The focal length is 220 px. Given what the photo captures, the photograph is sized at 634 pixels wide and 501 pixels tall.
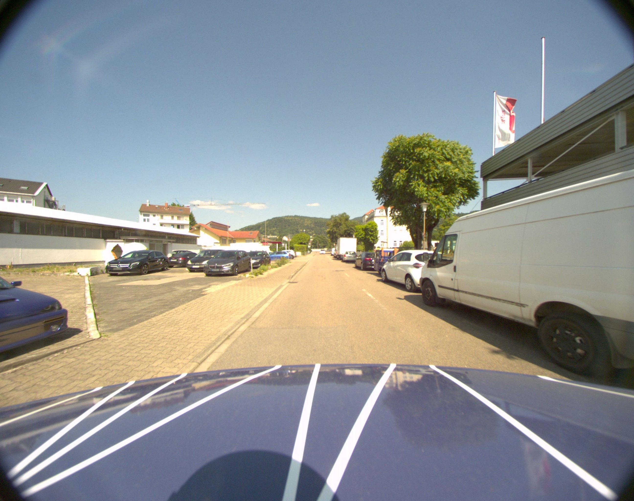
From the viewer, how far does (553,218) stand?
2.98m

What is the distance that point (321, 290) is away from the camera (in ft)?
30.6

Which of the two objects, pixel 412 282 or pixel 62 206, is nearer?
pixel 412 282

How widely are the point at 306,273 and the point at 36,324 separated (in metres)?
13.5

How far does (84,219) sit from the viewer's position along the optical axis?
61.0ft

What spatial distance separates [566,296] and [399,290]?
652 cm

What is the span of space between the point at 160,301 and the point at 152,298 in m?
0.88

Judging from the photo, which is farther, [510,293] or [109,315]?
[109,315]

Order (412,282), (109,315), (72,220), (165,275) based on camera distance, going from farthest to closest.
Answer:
(72,220), (165,275), (412,282), (109,315)

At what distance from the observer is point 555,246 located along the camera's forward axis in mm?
2913

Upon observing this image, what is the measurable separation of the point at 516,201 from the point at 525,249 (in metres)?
15.3

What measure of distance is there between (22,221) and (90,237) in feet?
13.4

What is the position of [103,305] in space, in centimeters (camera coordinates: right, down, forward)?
(-656, 161, 680)

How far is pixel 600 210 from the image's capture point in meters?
2.51

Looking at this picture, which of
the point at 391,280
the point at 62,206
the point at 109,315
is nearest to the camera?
the point at 109,315

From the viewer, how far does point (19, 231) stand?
536 inches

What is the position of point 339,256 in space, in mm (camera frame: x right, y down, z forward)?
(3558, 577, 36494)

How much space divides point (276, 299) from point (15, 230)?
18.0 metres

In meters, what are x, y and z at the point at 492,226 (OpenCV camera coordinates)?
(3.14, -0.48, 4.02)

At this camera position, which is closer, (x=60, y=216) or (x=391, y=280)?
(x=391, y=280)

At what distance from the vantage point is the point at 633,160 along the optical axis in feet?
27.6

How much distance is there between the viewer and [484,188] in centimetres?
1816

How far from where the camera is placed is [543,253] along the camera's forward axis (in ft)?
9.99
